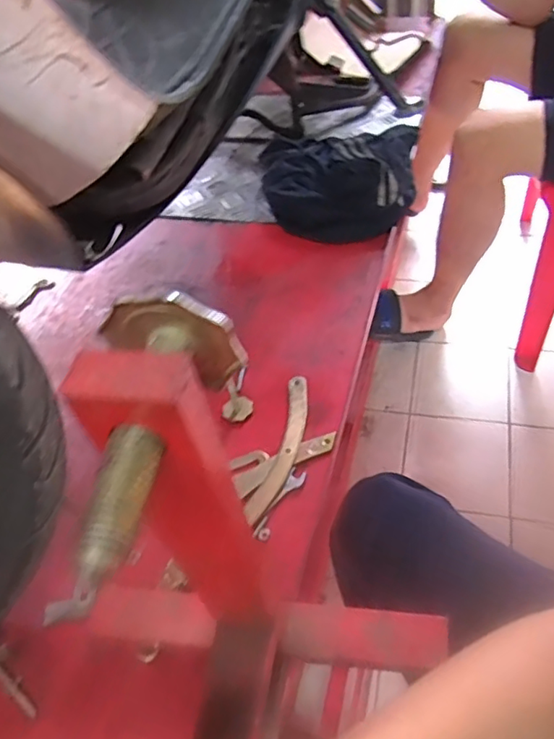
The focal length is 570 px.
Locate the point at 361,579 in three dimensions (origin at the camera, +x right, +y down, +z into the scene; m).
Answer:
(0.080, 0.191, 0.529)

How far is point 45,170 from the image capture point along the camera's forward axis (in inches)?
15.71

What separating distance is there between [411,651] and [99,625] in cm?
24.5

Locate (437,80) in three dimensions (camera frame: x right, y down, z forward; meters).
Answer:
(0.340, -0.609, 1.145)

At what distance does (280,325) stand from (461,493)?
0.540 meters

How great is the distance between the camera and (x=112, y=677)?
1.643 feet

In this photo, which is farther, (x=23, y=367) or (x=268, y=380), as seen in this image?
(x=268, y=380)

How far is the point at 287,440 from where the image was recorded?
24.01 inches

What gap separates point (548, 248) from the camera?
103.5 cm

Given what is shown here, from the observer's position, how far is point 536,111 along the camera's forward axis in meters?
0.868

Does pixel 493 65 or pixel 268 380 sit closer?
pixel 268 380

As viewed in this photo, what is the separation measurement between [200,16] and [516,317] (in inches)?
40.80

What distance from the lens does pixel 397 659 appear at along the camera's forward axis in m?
0.447

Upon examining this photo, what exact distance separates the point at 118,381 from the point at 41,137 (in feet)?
0.827

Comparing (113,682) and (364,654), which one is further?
(113,682)

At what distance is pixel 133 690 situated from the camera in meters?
0.499

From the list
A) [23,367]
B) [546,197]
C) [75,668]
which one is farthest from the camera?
[546,197]

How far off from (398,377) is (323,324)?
2.009 feet

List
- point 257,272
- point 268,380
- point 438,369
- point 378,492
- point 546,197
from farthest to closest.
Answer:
1. point 438,369
2. point 546,197
3. point 257,272
4. point 268,380
5. point 378,492

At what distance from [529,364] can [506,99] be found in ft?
1.826

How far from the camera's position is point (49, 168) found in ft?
1.309

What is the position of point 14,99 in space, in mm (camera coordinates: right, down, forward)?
(-148, -156, 340)

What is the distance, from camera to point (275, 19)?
697mm
